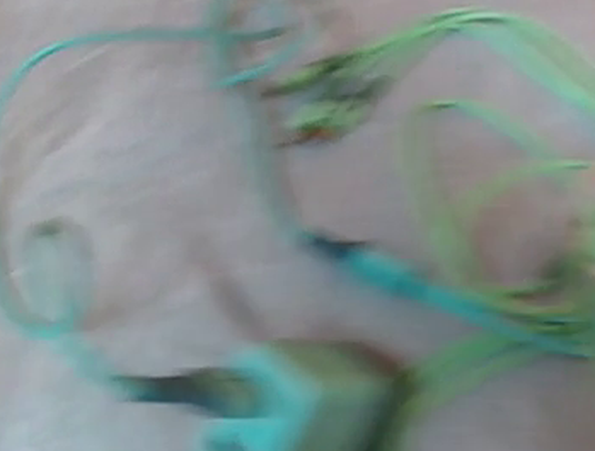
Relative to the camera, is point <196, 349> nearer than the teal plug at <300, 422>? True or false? False.
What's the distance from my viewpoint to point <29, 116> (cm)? 27.2cm.
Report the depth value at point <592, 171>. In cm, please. 27.1cm.
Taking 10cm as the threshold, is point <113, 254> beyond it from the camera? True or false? True.
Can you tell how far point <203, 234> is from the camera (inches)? 9.9in.
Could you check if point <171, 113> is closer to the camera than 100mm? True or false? False.
